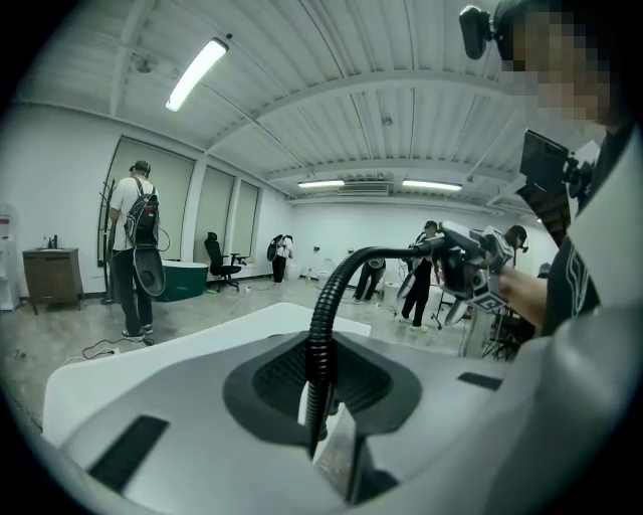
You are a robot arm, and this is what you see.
Operator: Tell me the distance between the camera and point x=304, y=270. Measure in meters. A rough figure will do.
Robot: 4.7m.
Operator: Is it the case that point x=278, y=275 is closer to the camera than point x=372, y=125? Answer yes or no.
Robot: No.
Operator: Which one is farther, camera-wise: point x=290, y=302 or point x=291, y=218?
Robot: Point x=291, y=218.
Operator: I want to know how far point x=280, y=225 is from the camera. Measure in meters. A rough figure will do.
Robot: 4.5m.
Operator: From where this photo was taken, how far away is point x=190, y=243, in meters? A rough figure will do.
Robot: 2.3m.
Operator: Calculate the distance from point x=304, y=270 to point x=280, y=225. Measure in meters. A rough figure will do.
Robot: 1.6m.
